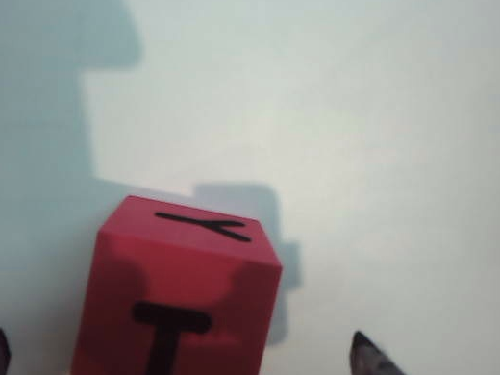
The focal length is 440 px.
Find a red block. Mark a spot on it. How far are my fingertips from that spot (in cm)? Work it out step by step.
Where the fingertips would meet: pixel (177, 347), depth ≈ 9.5 cm
Red block: pixel (185, 277), depth ≈ 10.7 cm
Ahead = object depth - fingertip depth = 10.7 - 9.5 = 1.2 cm
Right of the fingertips ≈ 0.1 cm
Down from the fingertips ≈ -1.2 cm
Total distance = √(ahead² + right² + down²) = √(1.2² + 0.1² + (-1.2)²) = 1.7 cm
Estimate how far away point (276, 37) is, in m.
0.157
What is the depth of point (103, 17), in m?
0.153
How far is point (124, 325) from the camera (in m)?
0.107
